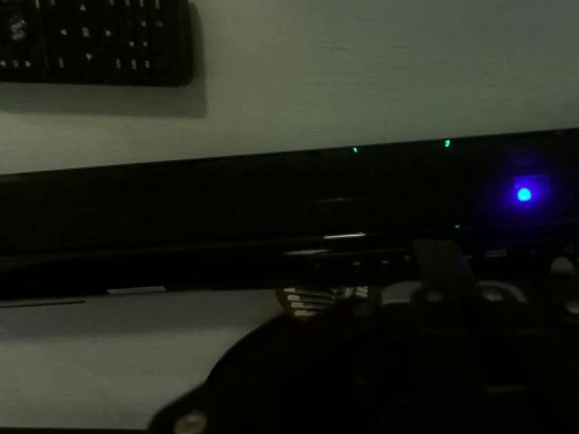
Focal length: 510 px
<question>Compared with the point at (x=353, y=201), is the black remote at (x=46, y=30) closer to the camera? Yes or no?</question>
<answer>no</answer>
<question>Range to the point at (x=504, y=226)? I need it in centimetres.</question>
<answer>22.6 centimetres</answer>
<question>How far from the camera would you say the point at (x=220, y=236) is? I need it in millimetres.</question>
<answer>254 millimetres</answer>
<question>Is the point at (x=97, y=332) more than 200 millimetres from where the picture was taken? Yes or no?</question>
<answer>yes</answer>
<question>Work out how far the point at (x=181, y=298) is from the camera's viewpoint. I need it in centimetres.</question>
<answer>36.0 centimetres</answer>
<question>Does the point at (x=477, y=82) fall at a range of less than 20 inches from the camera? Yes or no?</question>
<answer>yes</answer>
